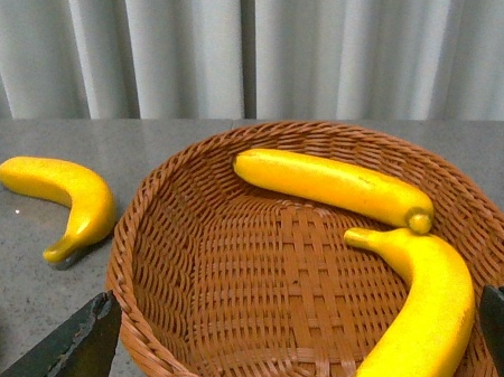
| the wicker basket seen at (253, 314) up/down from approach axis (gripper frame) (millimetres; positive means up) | -145 |
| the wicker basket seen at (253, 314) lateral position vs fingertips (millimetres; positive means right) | -6 |
